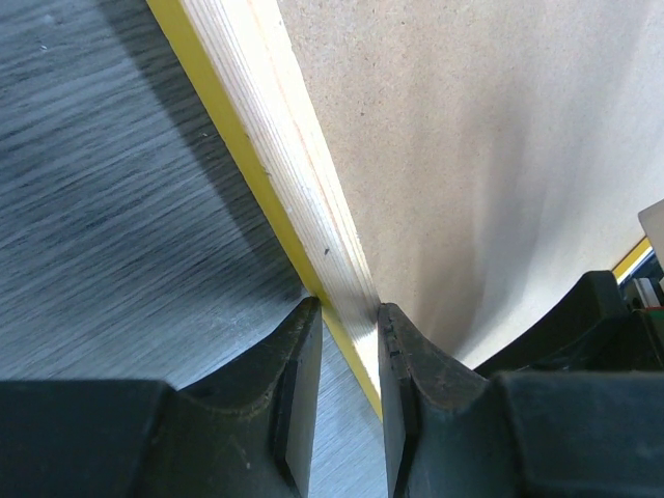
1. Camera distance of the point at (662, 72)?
22.6 cm.
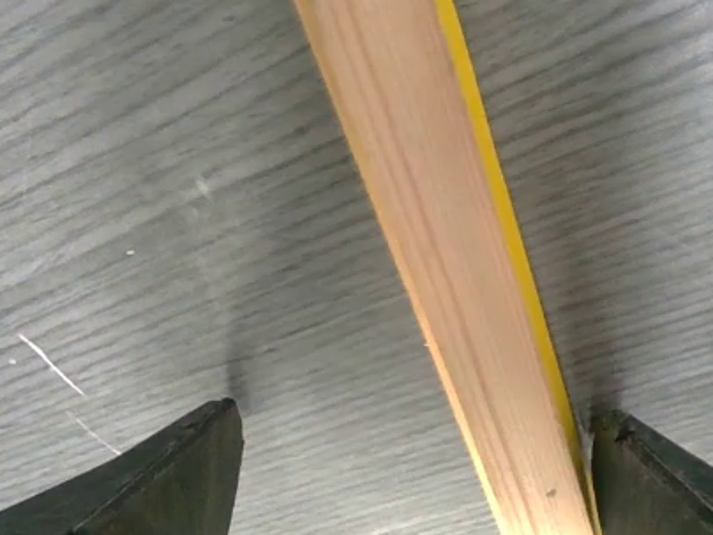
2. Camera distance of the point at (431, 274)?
11.5 cm.
